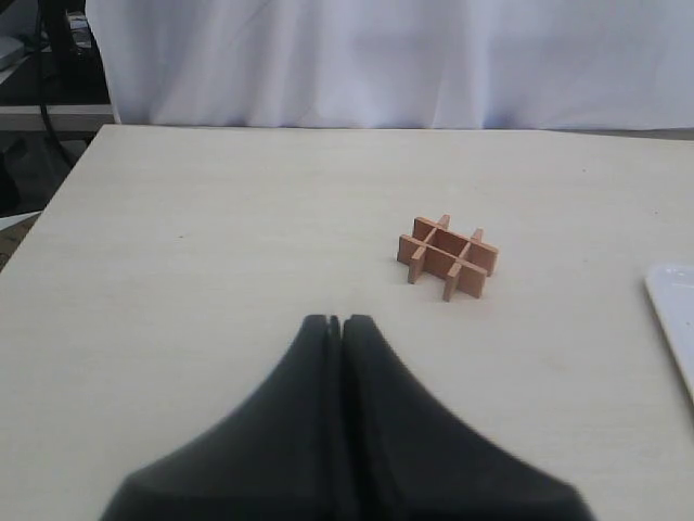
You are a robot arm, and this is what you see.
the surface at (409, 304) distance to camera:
0.402m
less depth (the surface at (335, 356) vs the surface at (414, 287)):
the surface at (335, 356)
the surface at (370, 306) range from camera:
0.399m
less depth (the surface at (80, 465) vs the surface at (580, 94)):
the surface at (80, 465)
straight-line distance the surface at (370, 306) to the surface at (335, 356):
0.304m
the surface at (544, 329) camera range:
0.384m
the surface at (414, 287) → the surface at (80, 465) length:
0.250m
